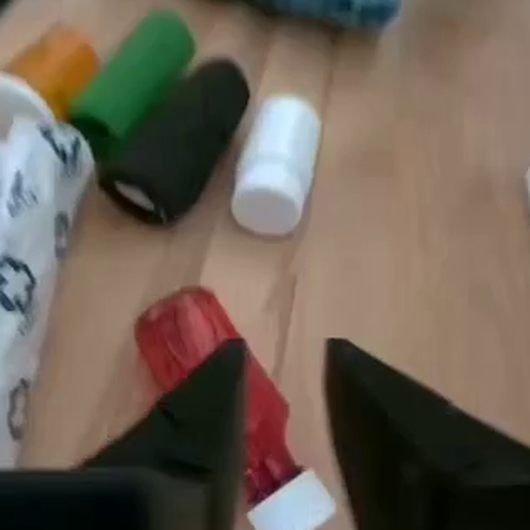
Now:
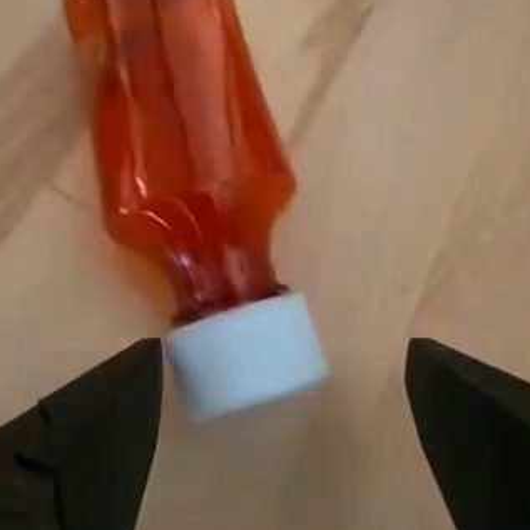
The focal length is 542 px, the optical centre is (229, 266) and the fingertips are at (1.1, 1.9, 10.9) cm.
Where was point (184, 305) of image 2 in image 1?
[253, 492]
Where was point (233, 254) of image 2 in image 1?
[273, 460]
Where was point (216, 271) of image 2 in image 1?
[263, 471]
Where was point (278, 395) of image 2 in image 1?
out of view
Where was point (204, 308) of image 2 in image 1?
[264, 491]
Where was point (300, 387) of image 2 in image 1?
[319, 525]
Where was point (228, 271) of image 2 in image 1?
[269, 469]
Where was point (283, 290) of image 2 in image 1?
[301, 469]
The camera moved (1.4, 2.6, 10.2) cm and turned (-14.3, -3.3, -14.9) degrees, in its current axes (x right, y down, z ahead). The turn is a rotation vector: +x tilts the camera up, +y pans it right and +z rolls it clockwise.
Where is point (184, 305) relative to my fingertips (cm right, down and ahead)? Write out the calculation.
In image 1: (253, 492)
Lens distortion: small
Without the rotation = (253, 492) rotated by (14.3, 3.3, 14.9) degrees = (243, 350)
Disparity in x = 243 - 184 = 59 px
Pixels from centre = 243 - 229 = 14 px
Depth = (focal length · move right - pixels from centre · move ahead) / disparity = (542 · 1.4 - 14 · 10.2) / 59 = (758.8 - 142.8) / 59 = 616 / 59 = 10.4 cm
Right of the camera = (x - centre x) · depth / focal length = (184 - 229) · 10.4 / 542 = -0.9 cm
Down from the camera = (y - centre y) · depth / focal length = (305 - 266) · 10.4 / 542 = 0.7 cm
Offset = (right, down, depth) - fingertips = (-0.9, 0.7, 10.4) - (1.1, 1.9, 10.9) = (-2.0, -1.2, -0.5) cm
Is that point where the fingertips would close? maybe
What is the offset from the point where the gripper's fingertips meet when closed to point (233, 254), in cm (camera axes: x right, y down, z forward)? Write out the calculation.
In image 1: (273, 460)
Lens distortion: small
Without the rotation = (273, 460) rotated by (14.3, 3.3, 14.9) degrees = (269, 327)
Disparity in y = 327 - 254 = 73 px
Pixels from centre = 327 - 266 = 61 px
Depth = (focal length · move down - pixels from centre · move ahead) / disparity = (542 · 2.6 - 61 · 10.2) / 73 = (1409.2 - 622.2) / 73 = 787 / 73 = 10.8 cm
Right of the camera = (x - centre x) · depth / focal length = (233 - 229) · 10.8 / 542 = 0.1 cm
Down from the camera = (y - centre y) · depth / focal length = (254 - 266) · 10.8 / 542 = -0.2 cm
Offset = (right, down, depth) - fingertips = (0.1, -0.2, 10.8) - (1.1, 1.9, 10.9) = (-1.0, -2.1, -0.1) cm
Is that point where the fingertips would close? no
